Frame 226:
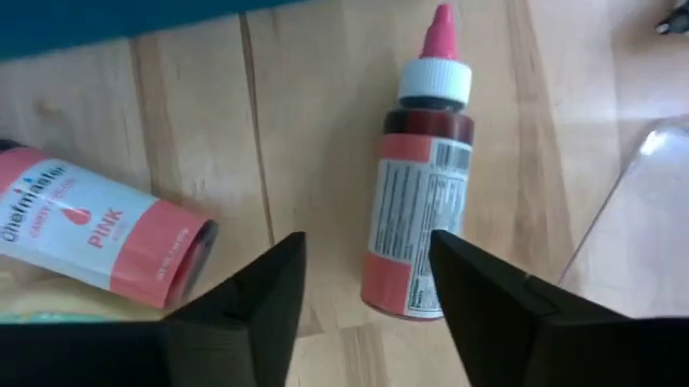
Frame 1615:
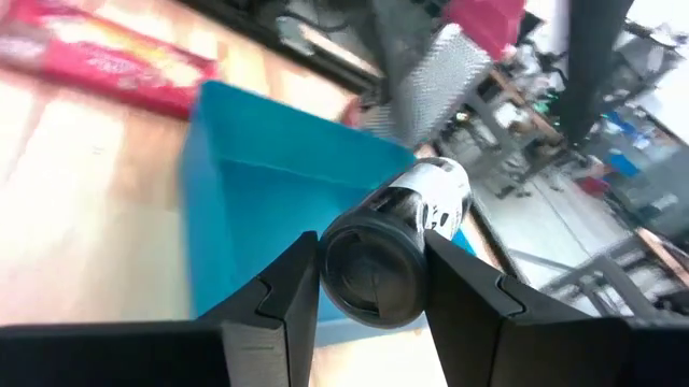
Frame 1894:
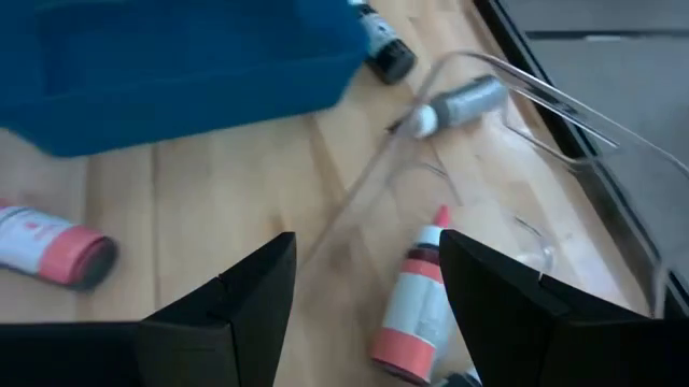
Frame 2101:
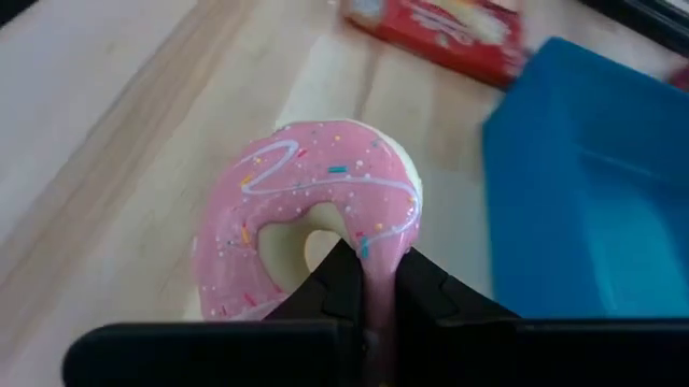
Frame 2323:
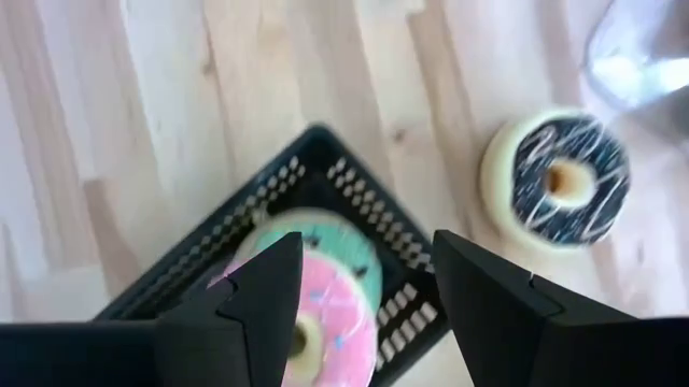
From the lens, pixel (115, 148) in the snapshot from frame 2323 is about 0.199 m away.
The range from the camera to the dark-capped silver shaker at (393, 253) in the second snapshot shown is 0.092 m.
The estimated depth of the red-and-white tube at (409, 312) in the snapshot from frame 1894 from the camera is 0.205 m.
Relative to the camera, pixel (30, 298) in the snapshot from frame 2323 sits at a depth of 0.196 m.
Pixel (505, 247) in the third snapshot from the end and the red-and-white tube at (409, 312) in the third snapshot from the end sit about 0.118 m from each other.
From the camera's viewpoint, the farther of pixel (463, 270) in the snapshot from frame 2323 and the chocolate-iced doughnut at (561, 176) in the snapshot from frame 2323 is the chocolate-iced doughnut at (561, 176) in the snapshot from frame 2323.
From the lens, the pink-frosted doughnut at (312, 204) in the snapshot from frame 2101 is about 0.086 m away.
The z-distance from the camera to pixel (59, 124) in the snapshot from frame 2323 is 0.196 m.
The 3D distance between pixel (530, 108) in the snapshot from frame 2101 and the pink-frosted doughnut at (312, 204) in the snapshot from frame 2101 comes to 0.166 m.
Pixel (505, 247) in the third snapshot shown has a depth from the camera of 0.277 m.
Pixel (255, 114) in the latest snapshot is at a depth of 0.204 m.
